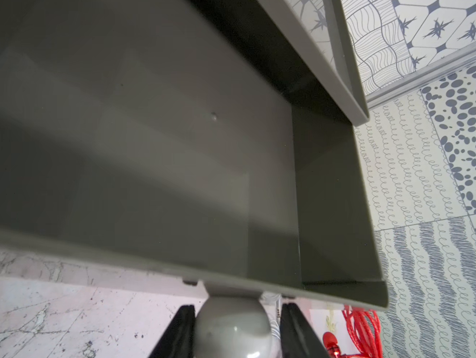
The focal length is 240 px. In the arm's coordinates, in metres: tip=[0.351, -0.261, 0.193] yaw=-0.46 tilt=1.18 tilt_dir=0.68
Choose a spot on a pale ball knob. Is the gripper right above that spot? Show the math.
Pale ball knob: pixel (232, 325)
Spot straight below the gripper: (238, 317)
Gap right in the image ≈ -0.012 m
Gap up in the image ≈ -0.003 m
Image right, in the arm's axes = (cos(yaw), sin(yaw)) = (cos(-0.46), sin(-0.46)) = (0.896, -0.444)
Image up, in the arm's axes = (-sin(yaw), cos(yaw)) = (0.444, 0.896)
Move = gap right × image right + gap up × image up = -0.012 × (0.896, -0.444) + (-0.003) × (0.444, 0.896) = (-0.012, 0.003) m
New position = tip + move = (0.351, -0.261) + (-0.012, 0.003) = (0.339, -0.258) m
Distance to move = √((-0.012)² + 0.003²) = 0.012 m
Lined up (within 0.02 m)? 0.012 < 0.02, so yes
